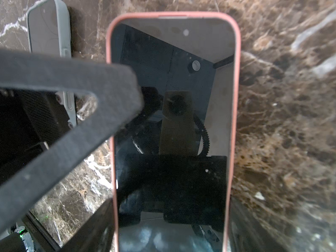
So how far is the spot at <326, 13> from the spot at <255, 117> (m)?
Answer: That's roughly 0.053 m.
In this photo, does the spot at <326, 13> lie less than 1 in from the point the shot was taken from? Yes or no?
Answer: no
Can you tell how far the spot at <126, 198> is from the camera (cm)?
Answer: It's 8.8 cm away.
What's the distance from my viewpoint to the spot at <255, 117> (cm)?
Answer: The depth is 8.3 cm.
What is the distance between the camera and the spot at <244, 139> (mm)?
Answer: Around 87 mm.
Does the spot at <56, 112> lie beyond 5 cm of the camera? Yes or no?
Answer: yes
